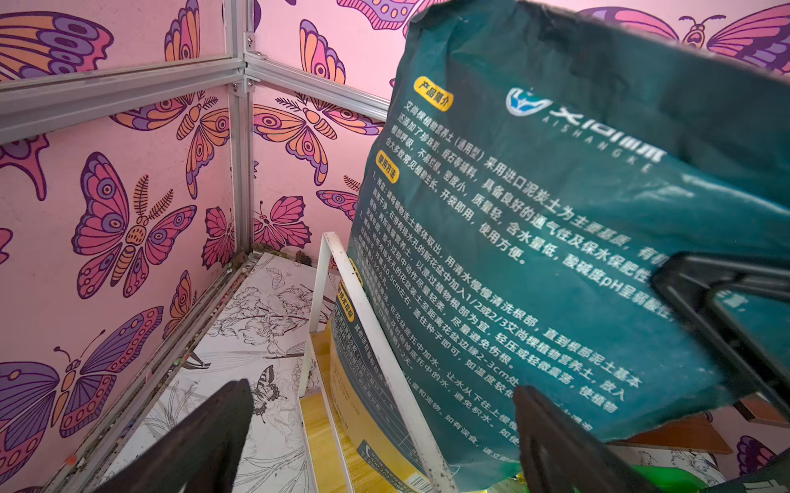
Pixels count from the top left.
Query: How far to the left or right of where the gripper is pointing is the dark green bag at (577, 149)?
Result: 78 mm right
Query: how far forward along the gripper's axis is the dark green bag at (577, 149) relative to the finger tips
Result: 52 mm
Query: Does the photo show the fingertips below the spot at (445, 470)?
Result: no
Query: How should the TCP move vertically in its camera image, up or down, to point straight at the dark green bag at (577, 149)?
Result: up
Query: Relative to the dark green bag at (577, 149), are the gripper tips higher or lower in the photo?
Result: lower
